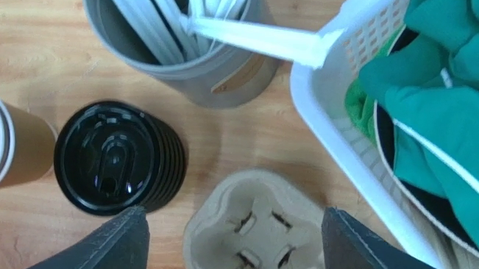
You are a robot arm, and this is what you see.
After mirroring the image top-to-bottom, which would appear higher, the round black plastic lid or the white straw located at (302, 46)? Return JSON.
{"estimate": "the round black plastic lid"}
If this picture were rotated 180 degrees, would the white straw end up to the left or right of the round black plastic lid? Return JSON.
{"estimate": "left"}
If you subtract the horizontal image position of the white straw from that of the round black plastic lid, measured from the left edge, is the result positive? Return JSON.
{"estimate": "no"}
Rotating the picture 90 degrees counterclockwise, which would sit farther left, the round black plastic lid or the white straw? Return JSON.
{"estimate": "the white straw"}
